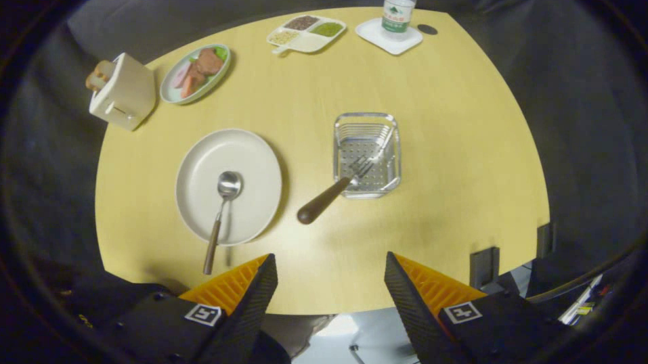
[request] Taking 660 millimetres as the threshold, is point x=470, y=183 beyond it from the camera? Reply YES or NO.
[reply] NO
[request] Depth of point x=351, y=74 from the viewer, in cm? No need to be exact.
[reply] 40
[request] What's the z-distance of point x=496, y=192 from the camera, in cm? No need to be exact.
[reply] 31
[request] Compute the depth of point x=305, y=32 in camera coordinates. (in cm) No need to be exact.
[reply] 43
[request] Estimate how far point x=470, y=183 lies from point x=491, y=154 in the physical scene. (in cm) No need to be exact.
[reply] 9
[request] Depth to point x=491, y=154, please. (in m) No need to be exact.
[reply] 0.33
